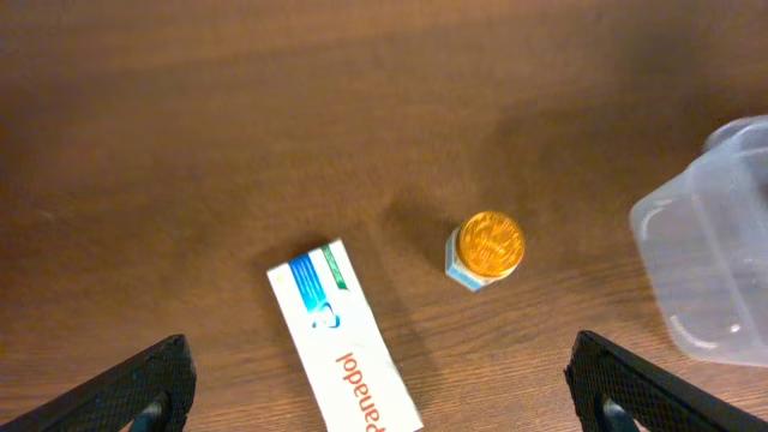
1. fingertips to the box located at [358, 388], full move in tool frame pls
left by 0.015 meters, down by 0.114 meters and forward by 0.086 meters
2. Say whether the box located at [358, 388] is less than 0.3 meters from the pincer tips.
yes
